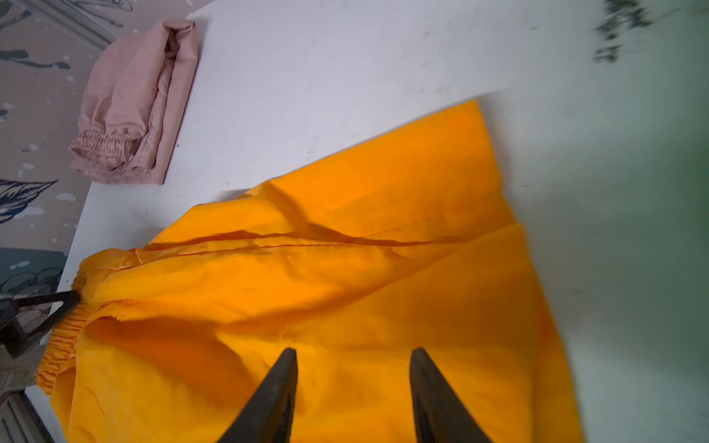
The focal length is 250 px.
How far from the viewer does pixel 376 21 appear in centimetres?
24.9

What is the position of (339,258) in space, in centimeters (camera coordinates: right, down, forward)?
(-1.0, 2.9, 18.5)

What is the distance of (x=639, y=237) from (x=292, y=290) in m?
0.214

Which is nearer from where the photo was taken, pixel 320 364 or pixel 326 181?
pixel 320 364

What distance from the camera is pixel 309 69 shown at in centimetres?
28.1

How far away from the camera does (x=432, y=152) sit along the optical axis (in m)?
0.183

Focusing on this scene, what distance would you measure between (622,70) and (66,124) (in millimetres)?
900

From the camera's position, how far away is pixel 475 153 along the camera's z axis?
16.9 centimetres

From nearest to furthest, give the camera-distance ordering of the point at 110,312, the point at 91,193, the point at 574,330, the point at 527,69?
the point at 574,330, the point at 527,69, the point at 110,312, the point at 91,193

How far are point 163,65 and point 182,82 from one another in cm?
4.2

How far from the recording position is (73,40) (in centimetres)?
54.9

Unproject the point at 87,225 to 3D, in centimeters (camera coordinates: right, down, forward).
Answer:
(-53.1, 1.4, 49.5)

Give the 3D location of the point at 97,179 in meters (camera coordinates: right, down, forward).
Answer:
(-0.499, -0.070, 0.483)

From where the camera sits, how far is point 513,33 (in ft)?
0.604

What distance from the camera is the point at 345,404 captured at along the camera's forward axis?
149 millimetres

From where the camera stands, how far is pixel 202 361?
20.3 centimetres

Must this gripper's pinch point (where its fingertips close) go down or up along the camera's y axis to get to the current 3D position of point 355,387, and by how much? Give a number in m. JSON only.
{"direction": "down", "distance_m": 0.044}

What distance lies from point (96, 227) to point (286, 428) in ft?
2.005

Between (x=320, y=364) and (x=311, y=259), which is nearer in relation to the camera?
(x=320, y=364)

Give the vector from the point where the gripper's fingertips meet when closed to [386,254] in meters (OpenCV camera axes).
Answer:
(0.024, -0.026, 0.083)

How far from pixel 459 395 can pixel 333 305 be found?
0.091 m

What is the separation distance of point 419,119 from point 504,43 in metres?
0.081

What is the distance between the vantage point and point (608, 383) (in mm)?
126

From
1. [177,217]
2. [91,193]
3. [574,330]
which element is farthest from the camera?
[91,193]

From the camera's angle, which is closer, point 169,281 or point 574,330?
point 574,330

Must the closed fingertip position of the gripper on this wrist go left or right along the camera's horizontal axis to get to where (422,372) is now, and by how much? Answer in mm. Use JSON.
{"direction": "right", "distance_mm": 23}

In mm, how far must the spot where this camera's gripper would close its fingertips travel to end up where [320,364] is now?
72
